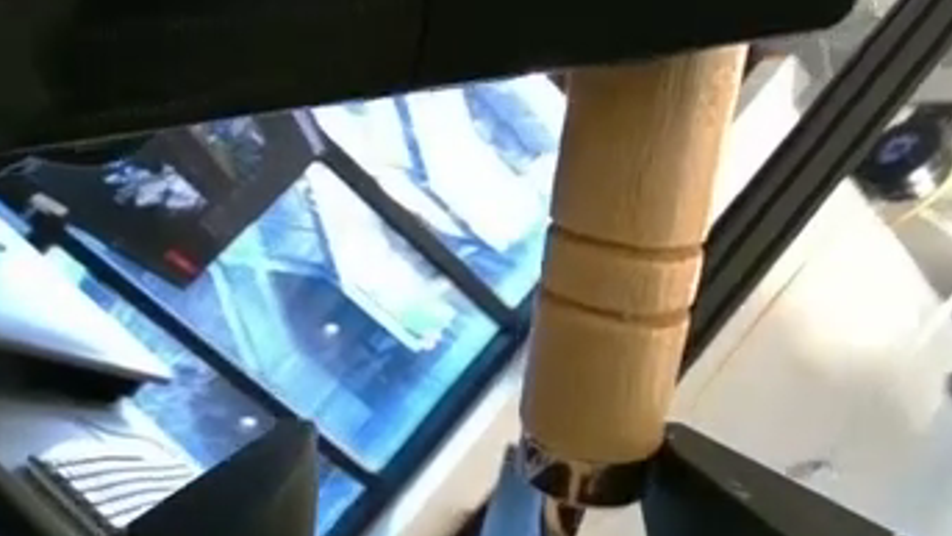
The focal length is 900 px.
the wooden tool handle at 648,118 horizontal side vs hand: right
